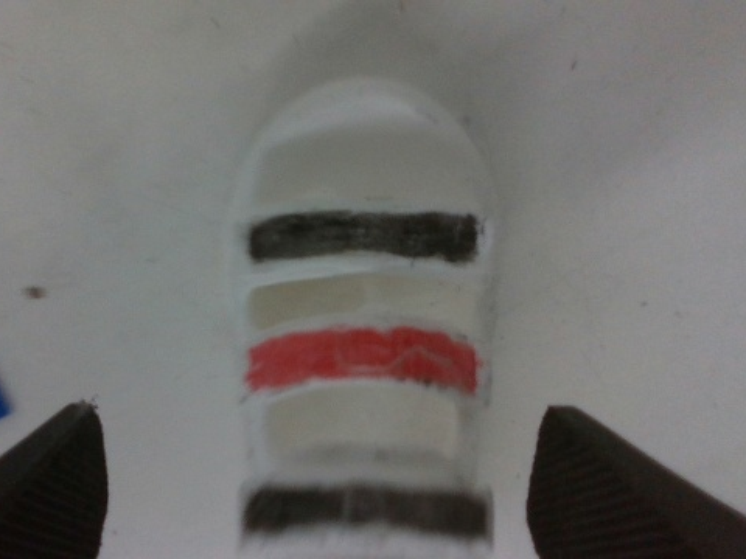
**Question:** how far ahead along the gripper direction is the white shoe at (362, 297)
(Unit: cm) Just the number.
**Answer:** 2.9

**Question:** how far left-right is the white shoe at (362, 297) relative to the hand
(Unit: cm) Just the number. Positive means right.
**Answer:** +1.0

